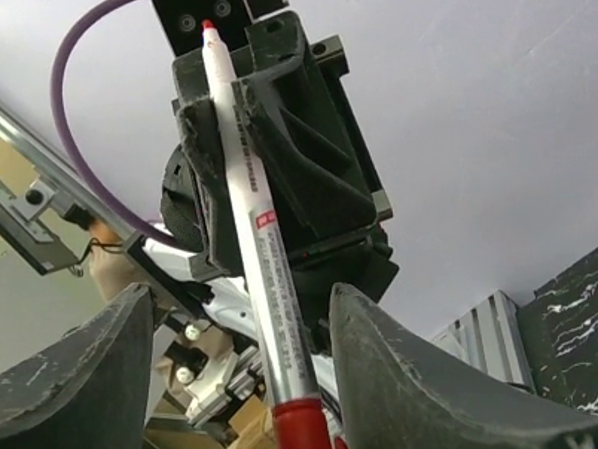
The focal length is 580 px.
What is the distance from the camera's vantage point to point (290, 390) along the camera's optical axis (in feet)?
0.389

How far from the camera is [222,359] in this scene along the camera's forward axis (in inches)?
60.57

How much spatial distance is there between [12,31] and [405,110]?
538mm

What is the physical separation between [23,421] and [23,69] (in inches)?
33.13

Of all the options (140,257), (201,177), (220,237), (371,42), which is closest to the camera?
(201,177)

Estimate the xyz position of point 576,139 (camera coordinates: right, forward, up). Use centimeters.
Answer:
(32.1, 70.2, 10.0)

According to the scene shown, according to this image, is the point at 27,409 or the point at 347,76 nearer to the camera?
the point at 27,409

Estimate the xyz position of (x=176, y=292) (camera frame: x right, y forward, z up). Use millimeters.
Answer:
(-121, 563, -66)

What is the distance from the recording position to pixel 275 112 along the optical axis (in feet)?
0.522

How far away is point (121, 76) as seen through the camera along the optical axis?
2.488 ft

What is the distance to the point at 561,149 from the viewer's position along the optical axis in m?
0.711

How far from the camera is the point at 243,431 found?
1.027 meters

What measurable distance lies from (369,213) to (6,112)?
0.778 meters

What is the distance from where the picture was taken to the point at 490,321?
0.774 metres

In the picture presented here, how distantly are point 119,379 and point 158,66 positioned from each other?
0.696 m

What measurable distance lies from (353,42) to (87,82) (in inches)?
14.18

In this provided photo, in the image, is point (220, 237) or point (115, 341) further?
point (220, 237)

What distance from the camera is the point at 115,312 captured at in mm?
117

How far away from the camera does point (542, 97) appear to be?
0.690m

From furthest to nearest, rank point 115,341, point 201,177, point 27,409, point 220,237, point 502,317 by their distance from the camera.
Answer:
point 502,317
point 220,237
point 201,177
point 115,341
point 27,409

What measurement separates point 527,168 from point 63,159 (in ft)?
2.065

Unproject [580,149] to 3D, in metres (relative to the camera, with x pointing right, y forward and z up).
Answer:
(0.328, 0.707, 0.088)

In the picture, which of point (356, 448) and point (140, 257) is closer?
point (356, 448)
